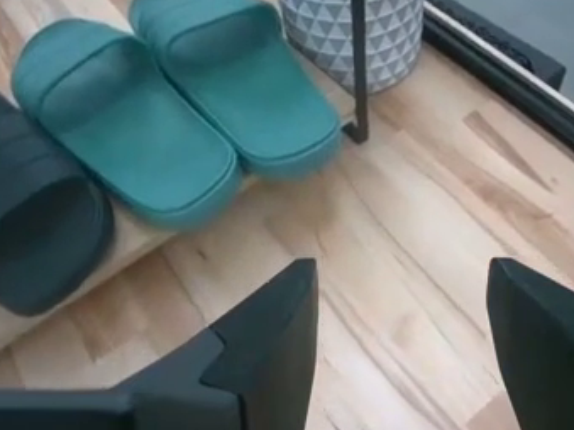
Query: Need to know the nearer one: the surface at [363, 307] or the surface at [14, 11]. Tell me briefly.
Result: The nearer one is the surface at [363, 307].
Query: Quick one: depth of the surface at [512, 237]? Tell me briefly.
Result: I'd say 409 mm.
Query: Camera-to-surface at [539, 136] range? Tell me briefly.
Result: Roughly 456 mm.
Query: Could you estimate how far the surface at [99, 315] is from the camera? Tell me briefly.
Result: I'd say 426 mm.
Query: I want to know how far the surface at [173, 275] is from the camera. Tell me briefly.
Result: 436 mm, roughly.
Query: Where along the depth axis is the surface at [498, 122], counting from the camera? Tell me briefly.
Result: 471 mm or so.
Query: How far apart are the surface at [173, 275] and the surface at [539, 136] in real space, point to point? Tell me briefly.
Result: That's roughly 327 mm.
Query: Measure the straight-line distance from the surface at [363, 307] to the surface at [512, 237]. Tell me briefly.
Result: 128 mm or so.
